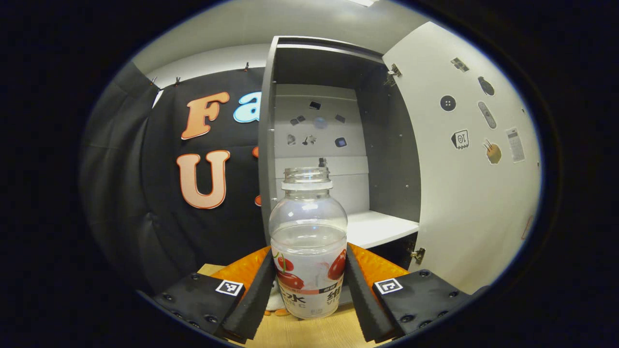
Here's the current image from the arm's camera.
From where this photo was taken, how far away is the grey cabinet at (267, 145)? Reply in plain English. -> The distance from the camera to the grey cabinet at (267, 145) is 23.2 centimetres.
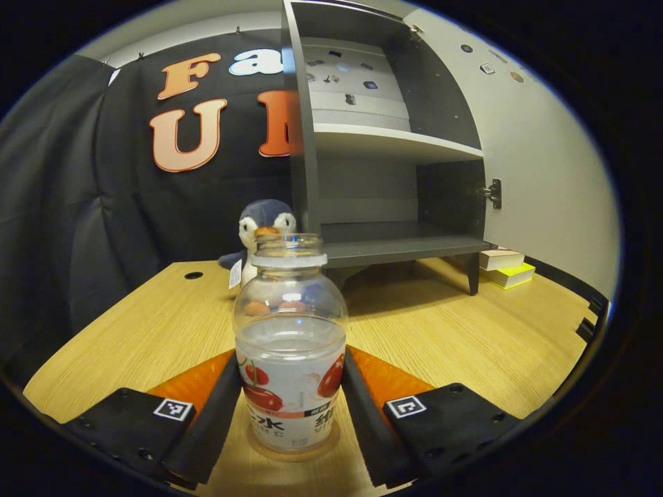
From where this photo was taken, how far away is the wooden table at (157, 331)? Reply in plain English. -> The distance from the camera to the wooden table at (157, 331) is 27.7 centimetres.
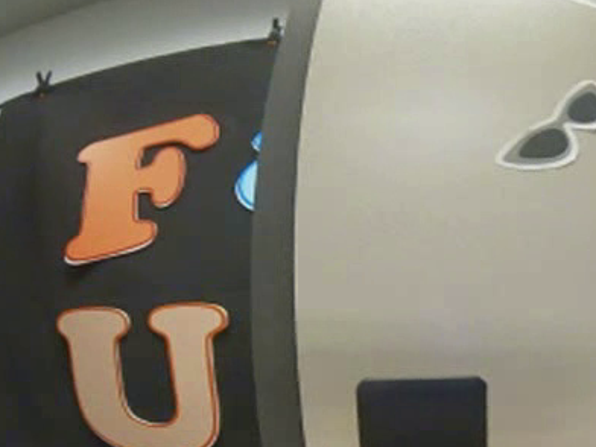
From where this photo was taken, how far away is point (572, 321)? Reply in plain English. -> The distance from the camera to point (572, 321) is 13.3 centimetres.
